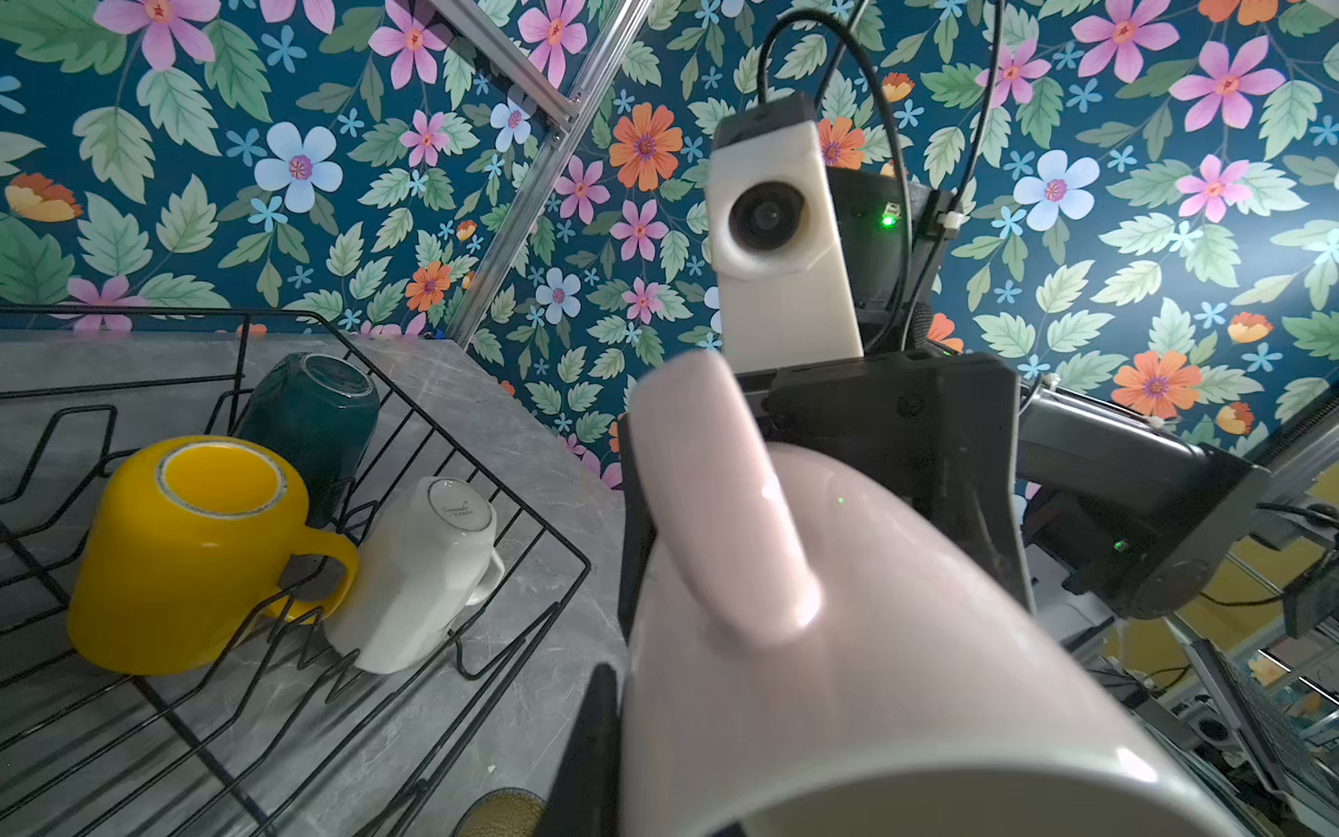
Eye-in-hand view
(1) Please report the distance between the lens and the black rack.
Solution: 0.282 m
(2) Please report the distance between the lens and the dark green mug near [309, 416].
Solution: 0.311 m
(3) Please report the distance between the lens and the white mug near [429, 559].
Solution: 0.288 m
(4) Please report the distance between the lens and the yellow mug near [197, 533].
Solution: 0.221 m
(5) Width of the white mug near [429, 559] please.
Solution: 0.075 m
